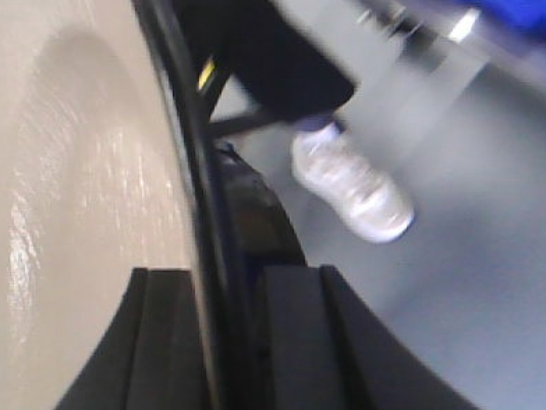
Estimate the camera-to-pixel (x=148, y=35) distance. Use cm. 9.9 cm
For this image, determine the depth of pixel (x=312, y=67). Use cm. 102.6 cm
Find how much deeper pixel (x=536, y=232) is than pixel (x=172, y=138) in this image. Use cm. 101.9 cm
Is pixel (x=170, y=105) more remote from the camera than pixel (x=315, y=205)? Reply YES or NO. NO
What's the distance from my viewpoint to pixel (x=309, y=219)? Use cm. 141.5 cm
